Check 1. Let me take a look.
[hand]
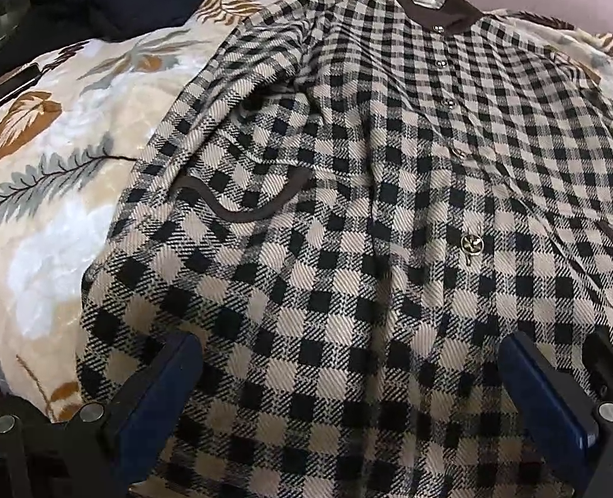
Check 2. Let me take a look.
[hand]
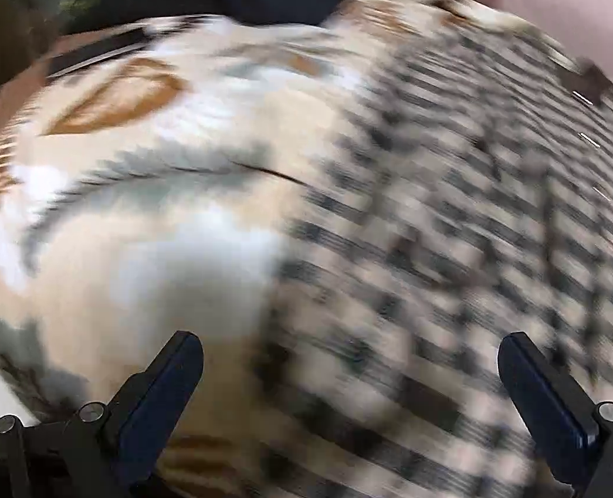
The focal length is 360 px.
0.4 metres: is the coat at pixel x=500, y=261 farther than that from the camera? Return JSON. {"estimate": false}
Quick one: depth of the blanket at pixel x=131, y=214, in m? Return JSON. {"estimate_m": 0.225}
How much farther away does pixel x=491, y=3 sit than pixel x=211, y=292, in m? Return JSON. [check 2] {"estimate_m": 0.270}
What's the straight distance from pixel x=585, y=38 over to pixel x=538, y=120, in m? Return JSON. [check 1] {"estimate_m": 0.422}
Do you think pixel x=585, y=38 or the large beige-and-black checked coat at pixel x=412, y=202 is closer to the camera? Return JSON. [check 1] {"estimate": "large beige-and-black checked coat at pixel x=412, y=202"}
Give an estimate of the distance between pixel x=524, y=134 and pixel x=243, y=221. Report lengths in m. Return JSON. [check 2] {"estimate_m": 0.239}
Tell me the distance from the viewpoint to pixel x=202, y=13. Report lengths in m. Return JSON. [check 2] {"estimate_m": 0.431}
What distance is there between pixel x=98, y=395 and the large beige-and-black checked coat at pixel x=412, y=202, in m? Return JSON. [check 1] {"estimate_m": 0.205}
